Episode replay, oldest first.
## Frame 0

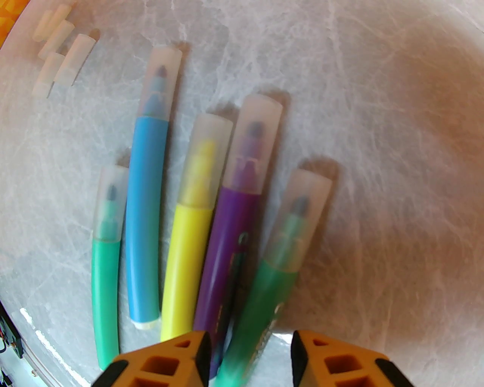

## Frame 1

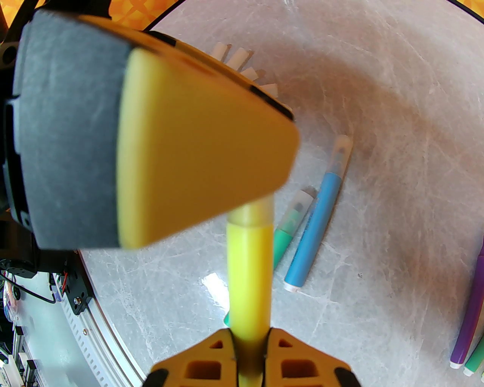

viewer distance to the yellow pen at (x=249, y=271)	8 centimeters.
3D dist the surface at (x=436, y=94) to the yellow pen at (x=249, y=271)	26 centimeters.
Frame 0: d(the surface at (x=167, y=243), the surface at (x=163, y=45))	10 centimeters.
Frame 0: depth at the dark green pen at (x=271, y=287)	9 centimeters.
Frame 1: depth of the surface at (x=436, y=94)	18 centimeters.
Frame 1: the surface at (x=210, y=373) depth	7 centimeters.
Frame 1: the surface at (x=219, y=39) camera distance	30 centimeters.
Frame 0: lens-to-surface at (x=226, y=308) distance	10 centimeters.
